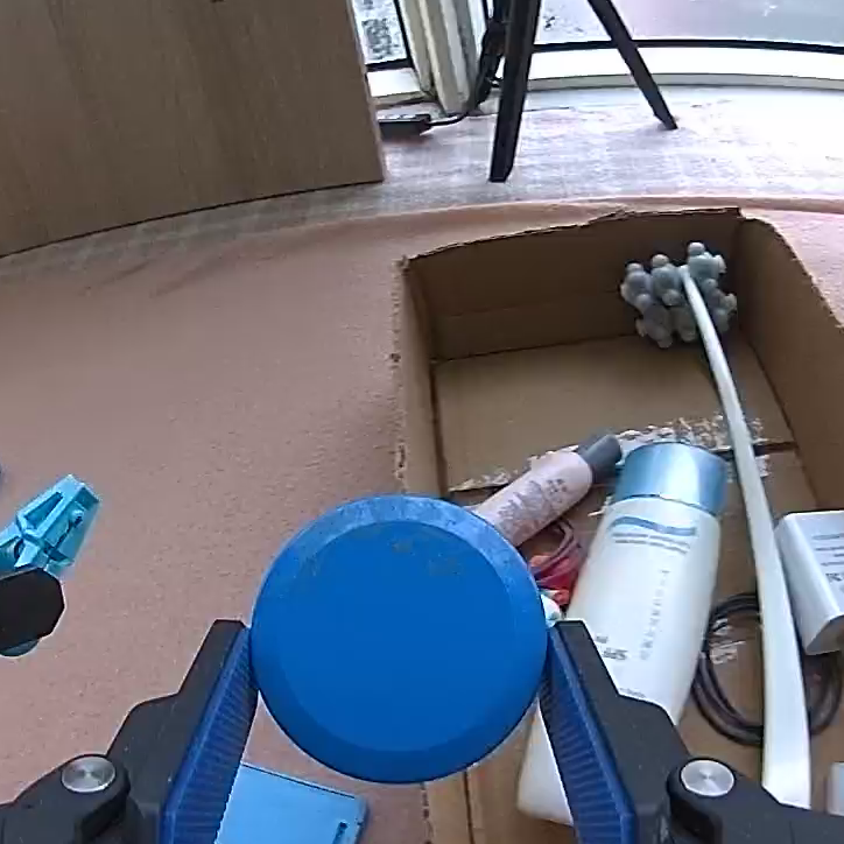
Q: Which has more distance from the camera: the blue disc or the small blue clip located at (44, 535)? Tell me briefly.
A: The small blue clip, by depth.
Q: Give your best guess for how wide the blue disc is. Use metres. Tell me briefly.
A: 0.045 m or so.
Q: Camera distance of the cardboard box in metres? Tell me briefly.
A: I'd say 0.332 m.
Q: Report the point-to-point distance between the blue disc located at (401, 624) and the cardboard box located at (524, 356). Use metres. Tell me briefly.
A: It's about 0.245 m.
